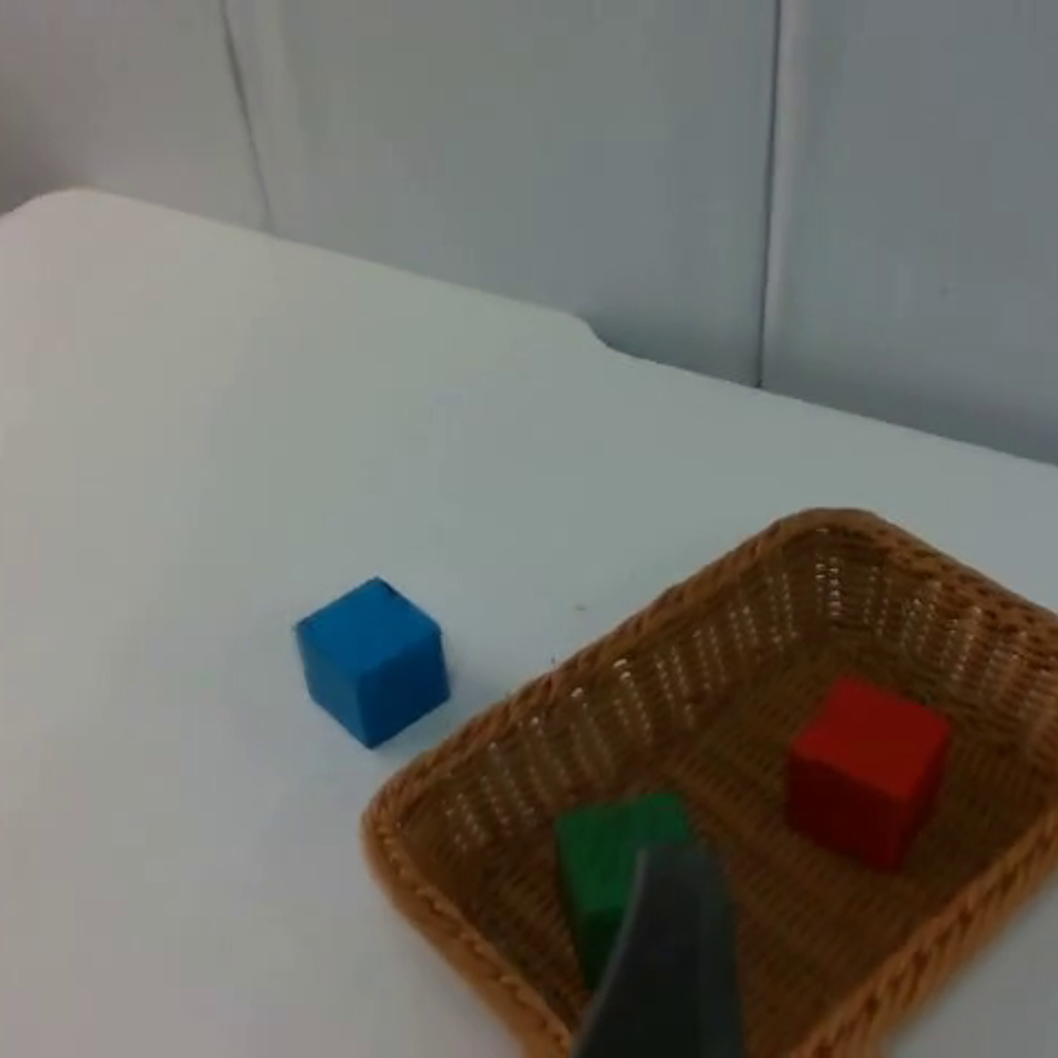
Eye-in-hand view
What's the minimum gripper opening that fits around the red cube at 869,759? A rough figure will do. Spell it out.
Sixty-one millimetres
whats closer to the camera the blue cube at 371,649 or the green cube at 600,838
The green cube
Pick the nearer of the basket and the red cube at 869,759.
The red cube
